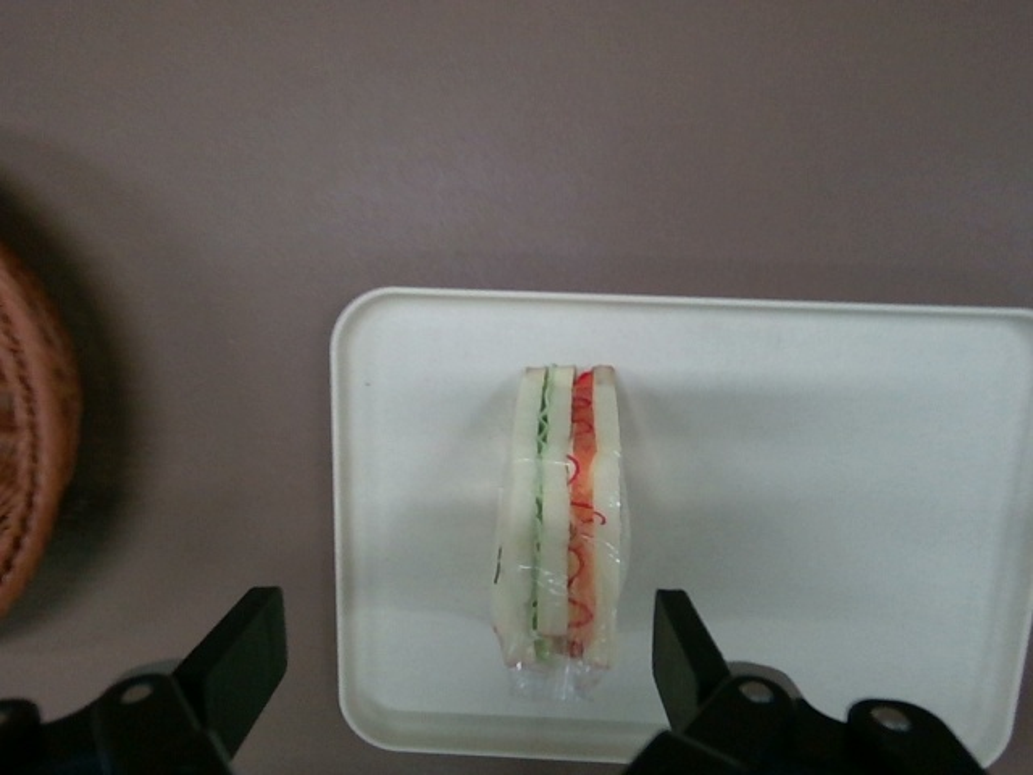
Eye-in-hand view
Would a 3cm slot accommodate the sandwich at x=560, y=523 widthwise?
No

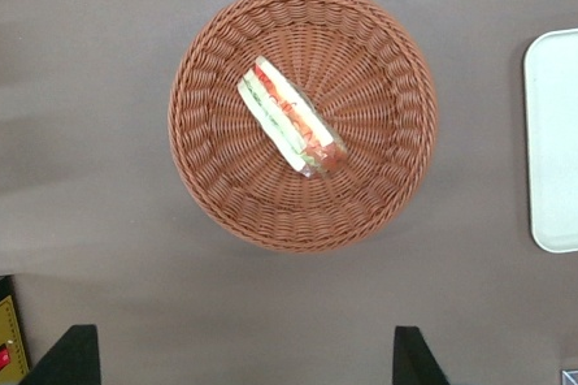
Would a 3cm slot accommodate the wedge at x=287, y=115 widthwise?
No

